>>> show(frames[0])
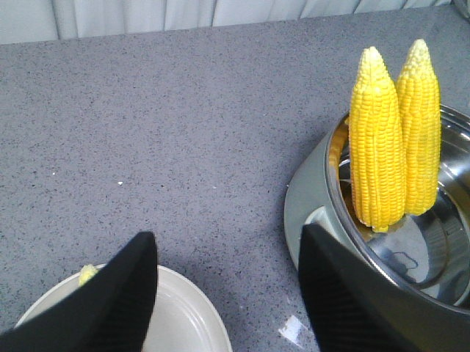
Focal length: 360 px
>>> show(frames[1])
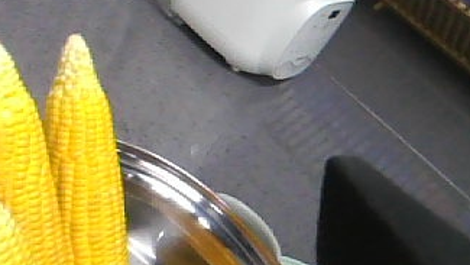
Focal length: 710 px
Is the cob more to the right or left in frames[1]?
left
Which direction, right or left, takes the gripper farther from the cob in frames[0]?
left
